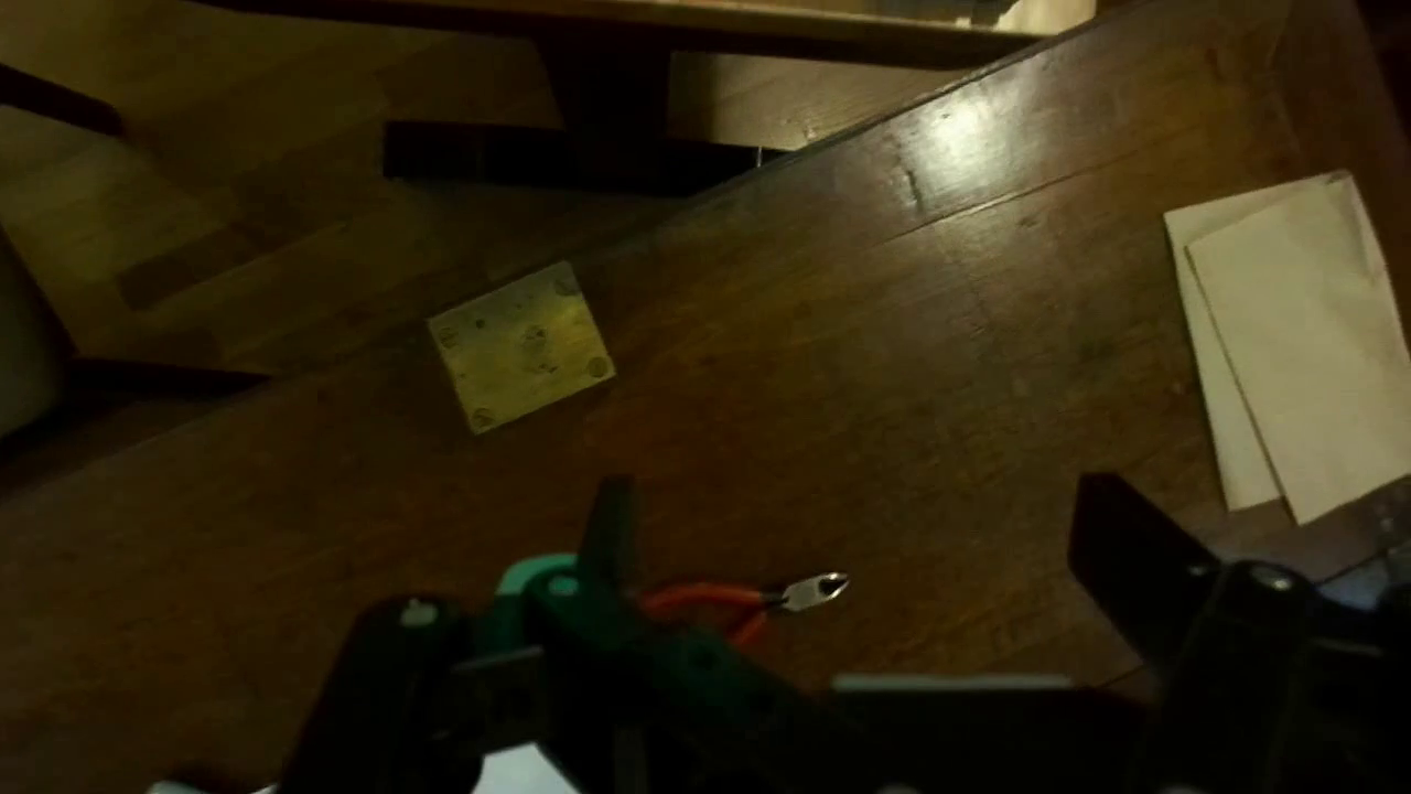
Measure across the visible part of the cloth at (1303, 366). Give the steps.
True size ≈ 18.8 cm
Opposite edges: (1265, 188), (1335, 508)
Size in pixels = √((1335 − 1265)² + (508 − 188)²) = 328 px
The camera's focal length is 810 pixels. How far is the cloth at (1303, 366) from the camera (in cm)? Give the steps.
Depth = focal length × true size ÷ size in pixels = 810 × 18.8 ÷ 328 = 46.4 cm
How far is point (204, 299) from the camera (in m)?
1.166
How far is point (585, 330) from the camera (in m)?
0.430
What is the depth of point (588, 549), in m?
0.129
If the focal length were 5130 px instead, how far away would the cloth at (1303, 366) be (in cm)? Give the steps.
Depth = focal length × true size ÷ size in pixels = 5130 × 18.8 ÷ 328 = 294.0 cm
